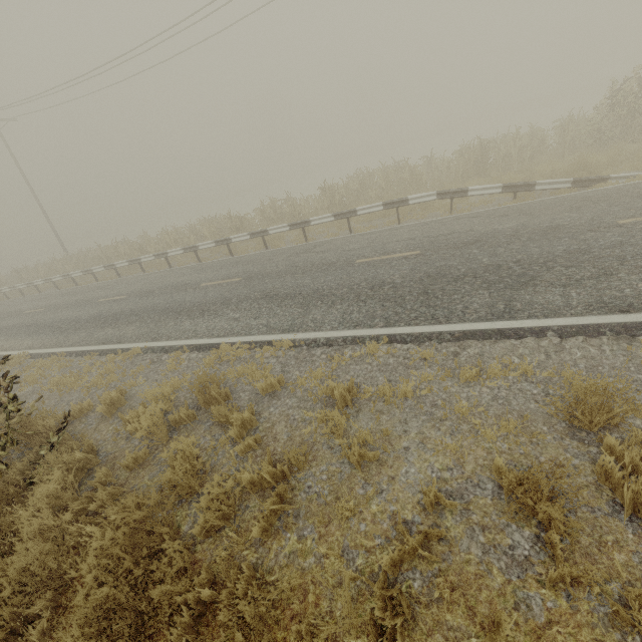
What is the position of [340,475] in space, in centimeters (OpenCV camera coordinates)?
(23, 179, 371)

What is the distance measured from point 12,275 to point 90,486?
112ft

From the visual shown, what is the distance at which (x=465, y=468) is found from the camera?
339 cm

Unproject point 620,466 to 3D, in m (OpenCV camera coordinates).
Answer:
(2.80, 1.37, 3.00)

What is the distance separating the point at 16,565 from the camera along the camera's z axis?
3.47 metres

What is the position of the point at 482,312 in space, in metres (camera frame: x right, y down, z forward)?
(2.75, -0.15, 5.48)

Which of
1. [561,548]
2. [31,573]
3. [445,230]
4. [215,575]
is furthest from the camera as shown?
[445,230]

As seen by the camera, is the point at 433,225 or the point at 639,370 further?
the point at 433,225

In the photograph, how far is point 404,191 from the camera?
1670 centimetres

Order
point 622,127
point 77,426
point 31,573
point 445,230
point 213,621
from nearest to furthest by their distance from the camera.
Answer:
point 213,621 < point 31,573 < point 77,426 < point 445,230 < point 622,127

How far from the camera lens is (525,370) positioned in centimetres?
430

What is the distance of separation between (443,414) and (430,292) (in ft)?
10.3

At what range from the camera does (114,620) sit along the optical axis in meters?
2.93

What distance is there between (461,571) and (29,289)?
32.2 metres

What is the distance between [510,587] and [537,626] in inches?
9.6

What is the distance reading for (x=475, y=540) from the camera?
283 centimetres

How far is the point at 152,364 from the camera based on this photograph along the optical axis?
7613mm

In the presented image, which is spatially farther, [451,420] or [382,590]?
[451,420]

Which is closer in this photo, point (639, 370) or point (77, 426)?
point (639, 370)
